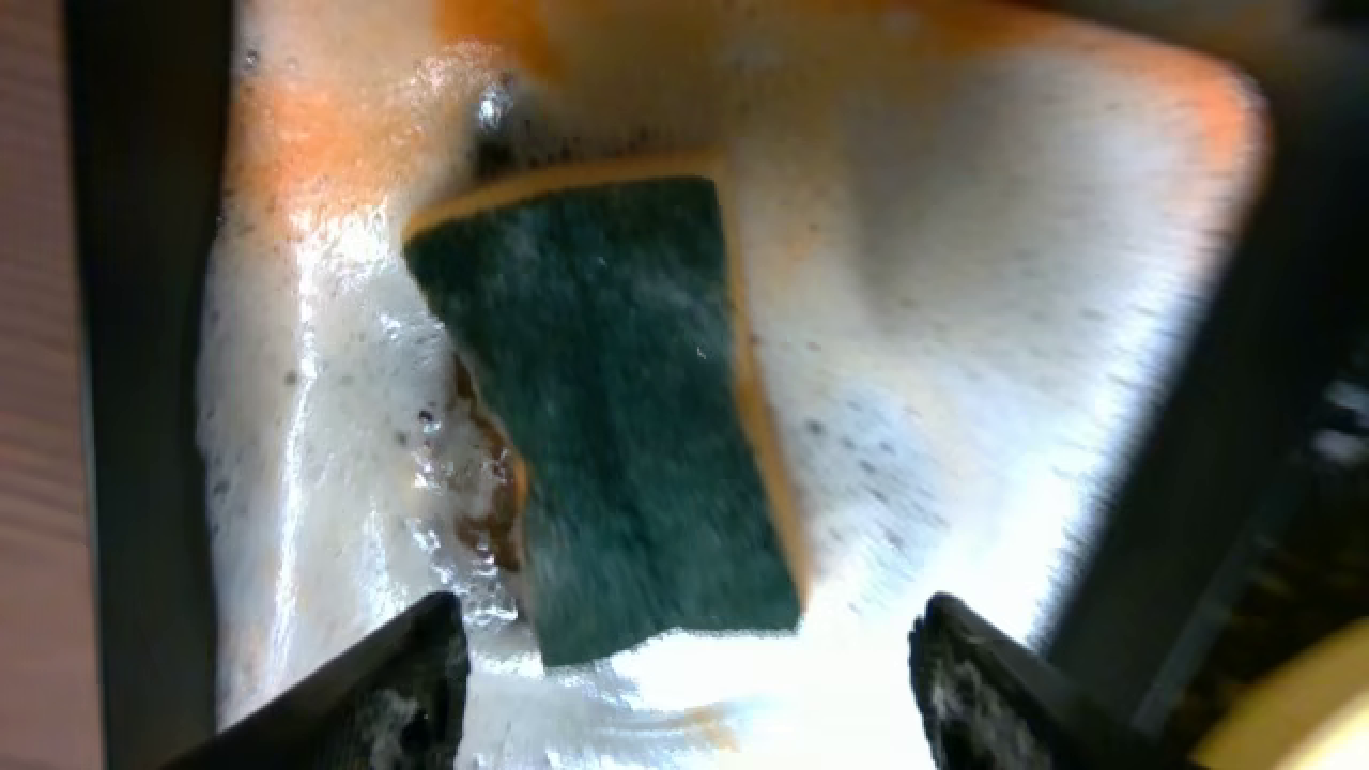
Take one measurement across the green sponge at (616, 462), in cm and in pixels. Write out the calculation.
Real span ≈ 8.7 cm
Opposite edges: (556, 167), (652, 637)
Span in the image = √((652 − 556)² + (637 − 167)²) = 480 px
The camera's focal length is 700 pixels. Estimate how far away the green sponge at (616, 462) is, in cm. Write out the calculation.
Distance from the camera = focal length × real span / span in the image = 700 × 8.7 / 480 = 12.7 cm
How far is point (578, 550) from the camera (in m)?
0.124
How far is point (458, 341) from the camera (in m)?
0.110
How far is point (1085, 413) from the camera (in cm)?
14.0
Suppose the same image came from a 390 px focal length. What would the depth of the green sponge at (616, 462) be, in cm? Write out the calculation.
Distance from the camera = focal length × real span / span in the image = 390 × 8.7 / 480 = 7.1 cm
